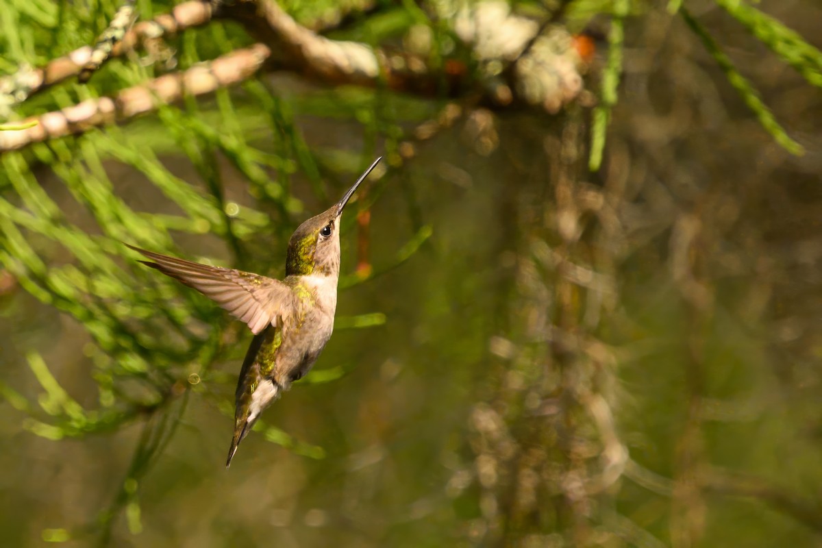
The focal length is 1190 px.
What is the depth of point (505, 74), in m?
0.339
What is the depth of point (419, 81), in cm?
33.4
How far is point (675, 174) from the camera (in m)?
0.390
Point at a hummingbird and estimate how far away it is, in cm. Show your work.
Position in the image: (274, 309)
Endpoints: (227, 468), (377, 159)
Span in the image = √((377 − 227)² + (468 − 159)²) = 343 px
Physical span ≈ 8.8 cm
Distance = focal length × physical span / span in the image = 1190 × 8.8 / 343 = 30.5 cm
